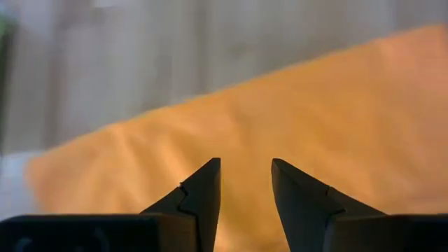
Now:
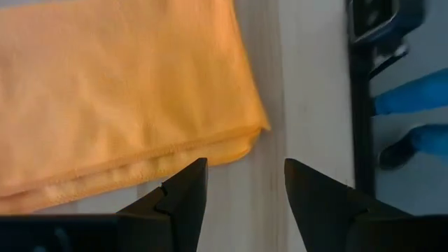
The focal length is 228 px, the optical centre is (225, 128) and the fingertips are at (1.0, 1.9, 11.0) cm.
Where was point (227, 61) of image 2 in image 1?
out of view
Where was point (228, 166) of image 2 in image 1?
out of view
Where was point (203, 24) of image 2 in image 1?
[417, 69]
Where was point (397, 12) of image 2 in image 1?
out of view
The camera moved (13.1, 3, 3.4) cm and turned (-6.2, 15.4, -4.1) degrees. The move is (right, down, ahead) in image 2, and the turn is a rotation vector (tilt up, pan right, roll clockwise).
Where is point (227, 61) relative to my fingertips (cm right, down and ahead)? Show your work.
Same point in image 1: out of view, so can't triangulate
Depth by eye ≈ 19.4 cm
Right of the camera = (x - centre x) · depth / focal length = (227 - 225) · 19.4 / 228 = 0.2 cm
Down from the camera = (y - centre y) · depth / focal length = (61 - 128) · 19.4 / 228 = -5.7 cm
From the fingertips = (right, down, depth) - fingertips = (0.2, -5.7, 19.4) - (1.0, 1.9, 11.0) = (-0.8, -7.6, 8.4) cm
Between the fingers? no
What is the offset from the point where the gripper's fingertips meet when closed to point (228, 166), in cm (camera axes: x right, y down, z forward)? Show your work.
Same point in image 1: out of view, so can't triangulate
Depth by eye ≈ 18.8 cm
Right of the camera = (x - centre x) · depth / focal length = (228 - 225) · 18.8 / 228 = 0.2 cm
Down from the camera = (y - centre y) · depth / focal length = (166 - 128) · 18.8 / 228 = 3.1 cm
From the fingertips = (right, down, depth) - fingertips = (0.2, 3.1, 18.8) - (1.0, 1.9, 11.0) = (-0.8, 1.2, 7.8) cm
Between the fingers? no
